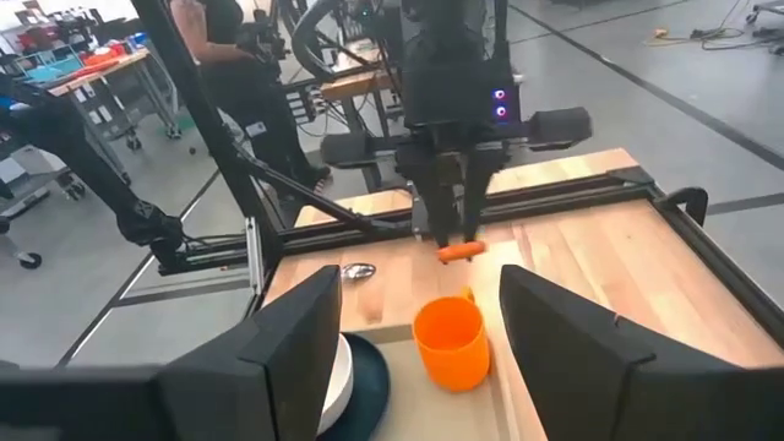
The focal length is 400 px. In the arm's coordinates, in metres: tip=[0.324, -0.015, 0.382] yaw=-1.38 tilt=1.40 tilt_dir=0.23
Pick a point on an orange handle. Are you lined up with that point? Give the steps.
Orange handle: at (467, 250)
Where the gripper would land if lowered straight down: below the picture
Gap right in the picture ≈ 0.022 m
Gap up in the picture ≈ 0.156 m
Picture right, in the arm's axes = (cos(yaw), sin(yaw)) = (cos(-1.38), sin(-1.38)) = (0.190, -0.982)
Picture up, in the arm's axes = (-sin(yaw), cos(yaw)) = (0.982, 0.190)
Move = gap right · picture right + gap up · picture up = 0.022 · (0.190, -0.982) + 0.156 · (0.982, 0.190) = (0.157, 0.008) m
Goal = tip + move = (0.324, -0.015) + (0.157, 0.008) = (0.481, -0.007) m
Distance to move = √(0.157² + 0.008²) = 0.157 m
Lined up (within 0.02 m)? 0.157 ≥ 0.02, so no
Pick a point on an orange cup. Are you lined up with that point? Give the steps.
Orange cup: at (450, 335)
Where the gripper would land if lowered straight down: below the picture
Gap right in the picture ≈ -0.010 m
Gap up in the picture ≈ 0.284 m
Picture right, in the arm's axes = (cos(yaw), sin(yaw)) = (cos(-1.38), sin(-1.38)) = (0.190, -0.982)
Picture up, in the arm's axes = (-sin(yaw), cos(yaw)) = (0.982, 0.190)
Move = gap right · picture right + gap up · picture up = -0.010 · (0.190, -0.982) + 0.284 · (0.982, 0.190) = (0.277, 0.064) m
Goal = tip + move = (0.324, -0.015) + (0.277, 0.064) = (0.601, 0.049) m
Distance to move = √(0.277² + 0.064²) = 0.284 m
Lined up (within 0.02 m)? 0.284 ≥ 0.02, so no
